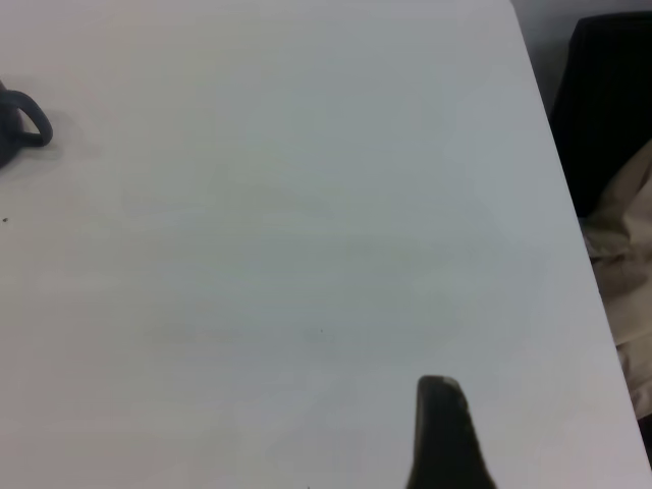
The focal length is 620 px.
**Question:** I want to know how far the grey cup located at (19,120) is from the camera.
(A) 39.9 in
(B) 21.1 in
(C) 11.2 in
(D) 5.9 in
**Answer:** (B) 21.1 in

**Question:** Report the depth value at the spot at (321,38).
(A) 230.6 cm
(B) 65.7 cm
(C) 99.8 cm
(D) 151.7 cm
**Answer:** (B) 65.7 cm

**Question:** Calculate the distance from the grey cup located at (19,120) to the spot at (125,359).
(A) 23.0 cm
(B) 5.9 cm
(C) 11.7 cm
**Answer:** (A) 23.0 cm

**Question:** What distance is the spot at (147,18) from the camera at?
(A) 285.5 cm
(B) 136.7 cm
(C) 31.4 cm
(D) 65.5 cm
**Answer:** (D) 65.5 cm

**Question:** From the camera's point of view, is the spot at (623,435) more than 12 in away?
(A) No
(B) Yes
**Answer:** (B) Yes

